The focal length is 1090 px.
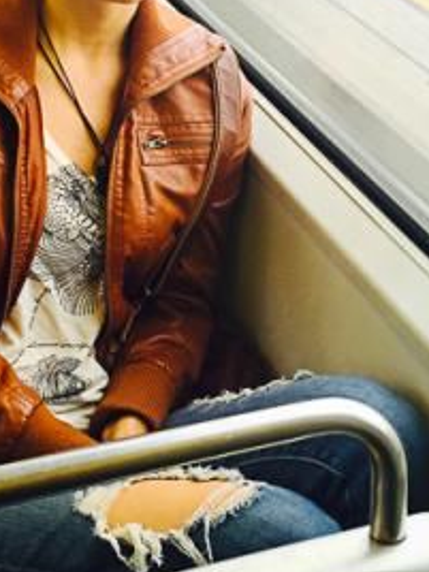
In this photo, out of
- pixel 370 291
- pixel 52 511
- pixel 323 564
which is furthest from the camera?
pixel 370 291

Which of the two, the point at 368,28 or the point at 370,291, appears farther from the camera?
the point at 368,28

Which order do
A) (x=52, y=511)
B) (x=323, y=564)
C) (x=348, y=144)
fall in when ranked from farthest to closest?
(x=348, y=144)
(x=52, y=511)
(x=323, y=564)

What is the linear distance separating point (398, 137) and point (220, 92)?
28 centimetres

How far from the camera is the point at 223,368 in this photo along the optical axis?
1.38 metres

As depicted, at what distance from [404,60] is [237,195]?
30 centimetres

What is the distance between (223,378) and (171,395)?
0.14 metres

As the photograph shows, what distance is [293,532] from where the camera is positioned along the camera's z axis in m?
0.97

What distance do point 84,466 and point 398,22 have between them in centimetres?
98

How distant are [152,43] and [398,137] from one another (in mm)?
381

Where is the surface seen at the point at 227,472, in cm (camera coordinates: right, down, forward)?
(1, 17, 103)

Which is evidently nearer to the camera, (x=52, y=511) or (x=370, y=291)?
(x=52, y=511)

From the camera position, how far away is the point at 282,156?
140 cm

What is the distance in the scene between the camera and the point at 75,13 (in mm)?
1216

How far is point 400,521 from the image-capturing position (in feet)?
2.33

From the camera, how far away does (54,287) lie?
3.97 ft

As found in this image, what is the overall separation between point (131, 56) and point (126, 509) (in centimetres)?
52

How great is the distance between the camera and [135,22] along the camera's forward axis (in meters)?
1.25

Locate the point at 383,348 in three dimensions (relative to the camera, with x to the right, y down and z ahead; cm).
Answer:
(18, 7, 120)

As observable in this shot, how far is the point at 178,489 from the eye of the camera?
3.27 feet

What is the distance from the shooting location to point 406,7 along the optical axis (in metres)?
1.43

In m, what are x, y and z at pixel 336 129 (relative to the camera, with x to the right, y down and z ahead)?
(0.17, -0.22, 1.51)

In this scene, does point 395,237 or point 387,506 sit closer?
point 387,506
